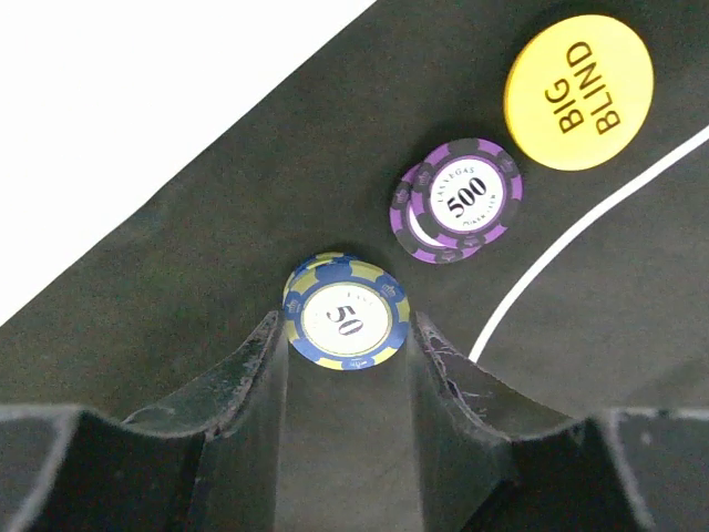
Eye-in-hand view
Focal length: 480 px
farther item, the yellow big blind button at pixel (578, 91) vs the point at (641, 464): The yellow big blind button at pixel (578, 91)
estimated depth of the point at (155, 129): 16.4 cm
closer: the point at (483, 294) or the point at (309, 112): The point at (309, 112)
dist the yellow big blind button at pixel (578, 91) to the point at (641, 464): 15.9 cm
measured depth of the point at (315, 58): 15.9 cm
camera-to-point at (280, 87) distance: 16.1 cm
